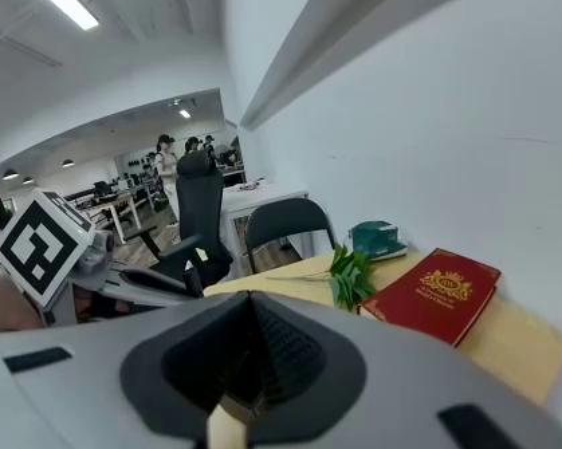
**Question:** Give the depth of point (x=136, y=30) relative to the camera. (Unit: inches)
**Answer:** Its depth is about 65.6 inches.

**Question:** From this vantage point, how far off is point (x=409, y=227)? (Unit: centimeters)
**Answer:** Depth: 57.0 centimeters.

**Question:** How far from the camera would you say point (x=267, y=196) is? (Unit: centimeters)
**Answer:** Maybe 136.6 centimeters.

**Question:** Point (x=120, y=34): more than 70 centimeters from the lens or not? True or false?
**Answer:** true

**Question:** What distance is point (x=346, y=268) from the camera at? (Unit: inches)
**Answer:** The depth is 18.4 inches.

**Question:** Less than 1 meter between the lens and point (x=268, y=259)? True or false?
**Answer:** false

